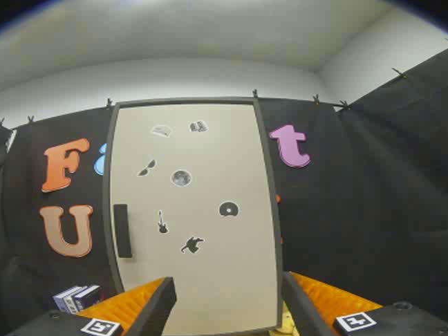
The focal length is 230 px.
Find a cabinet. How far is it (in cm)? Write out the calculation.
Pixel: (194, 220)
Edge pixels: (111, 223), (276, 213)
Size in the image = sqrt((276 - 111)**2 + (223 - 213)**2) = 165 px
Actual size ~ 38.8 cm
Depth = focal length * actual size / size in the image = 230 * 38.8 / 165 = 54.1 cm
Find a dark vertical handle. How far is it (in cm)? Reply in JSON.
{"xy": [122, 230], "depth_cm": 46.8}
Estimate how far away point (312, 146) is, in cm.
113.4
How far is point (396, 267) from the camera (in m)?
0.876
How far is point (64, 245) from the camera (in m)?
0.860
